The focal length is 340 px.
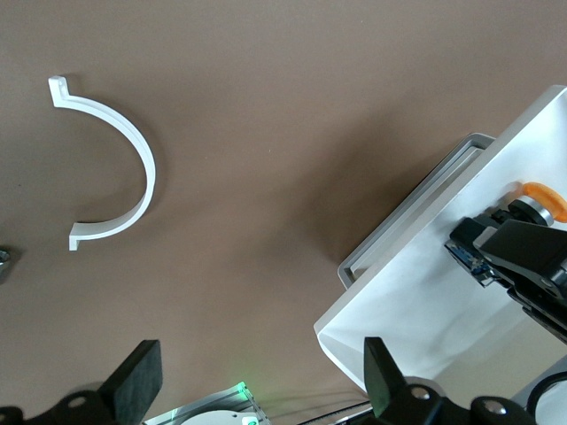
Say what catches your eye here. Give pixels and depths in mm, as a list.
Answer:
- drawer (425, 292): 358 mm

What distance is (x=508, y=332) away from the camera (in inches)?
14.09

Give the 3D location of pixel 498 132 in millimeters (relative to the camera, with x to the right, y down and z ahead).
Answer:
(306, -121, 491)

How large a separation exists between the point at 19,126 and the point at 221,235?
0.817ft

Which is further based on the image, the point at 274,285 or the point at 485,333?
the point at 274,285

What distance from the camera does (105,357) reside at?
523mm

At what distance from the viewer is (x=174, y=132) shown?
0.39 meters

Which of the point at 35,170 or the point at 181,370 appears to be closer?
the point at 35,170

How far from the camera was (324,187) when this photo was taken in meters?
0.47

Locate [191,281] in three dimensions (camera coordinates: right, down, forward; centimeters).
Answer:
(-13.5, 9.3, 49.1)

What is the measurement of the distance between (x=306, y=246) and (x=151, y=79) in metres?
0.30

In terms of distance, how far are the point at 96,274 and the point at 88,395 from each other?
393 mm

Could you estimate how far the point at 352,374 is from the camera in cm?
33.5

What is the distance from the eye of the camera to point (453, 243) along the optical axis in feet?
1.07

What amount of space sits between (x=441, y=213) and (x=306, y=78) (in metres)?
0.21

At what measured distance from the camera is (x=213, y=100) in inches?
14.93

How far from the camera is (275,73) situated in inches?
15.02

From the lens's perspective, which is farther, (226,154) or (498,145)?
(226,154)
